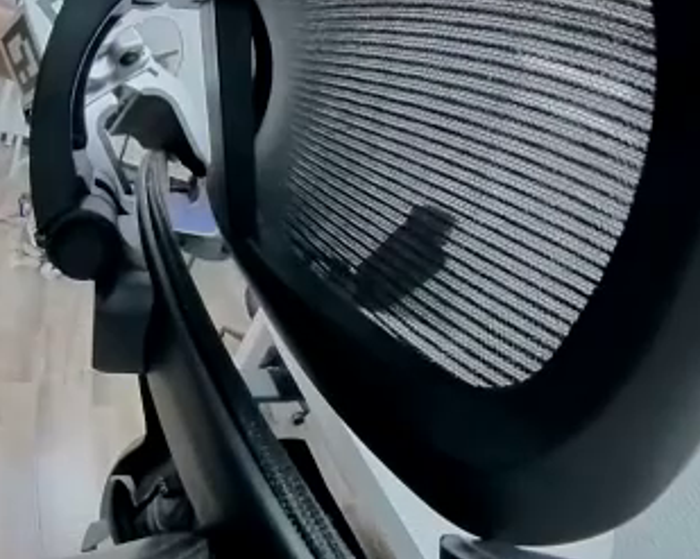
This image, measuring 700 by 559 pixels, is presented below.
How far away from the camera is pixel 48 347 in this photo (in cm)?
96.7

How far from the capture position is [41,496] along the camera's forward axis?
0.569 metres

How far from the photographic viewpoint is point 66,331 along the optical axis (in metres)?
1.072

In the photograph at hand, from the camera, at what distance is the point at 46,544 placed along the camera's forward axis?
0.480 meters

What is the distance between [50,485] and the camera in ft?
1.998

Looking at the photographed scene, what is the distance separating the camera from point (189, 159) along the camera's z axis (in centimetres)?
31.4

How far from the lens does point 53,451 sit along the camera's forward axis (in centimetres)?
69.1
